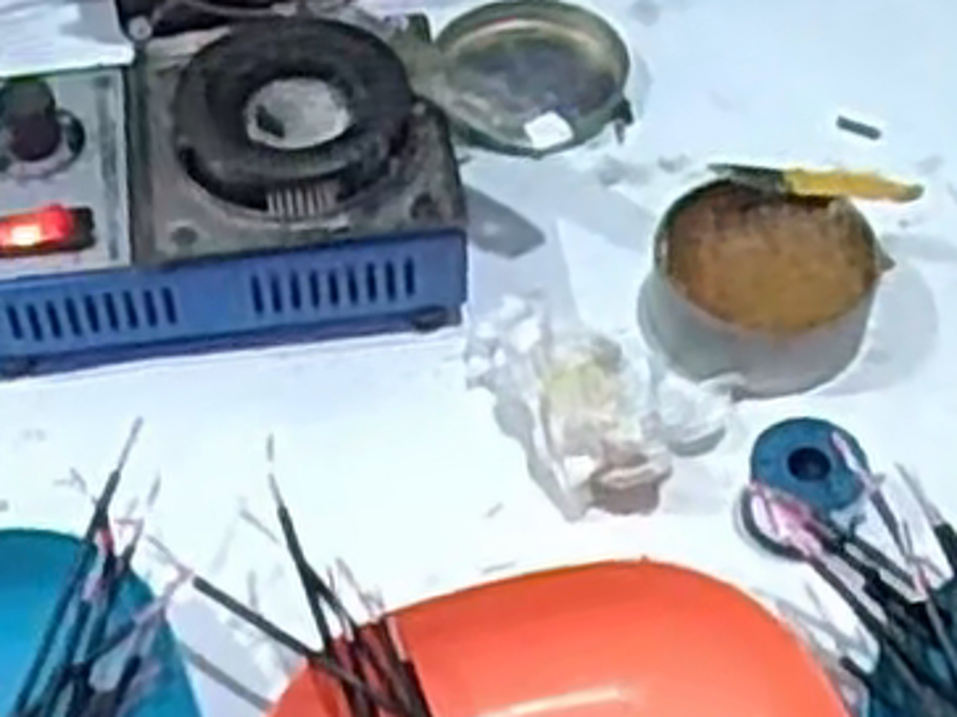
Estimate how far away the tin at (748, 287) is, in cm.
53.6
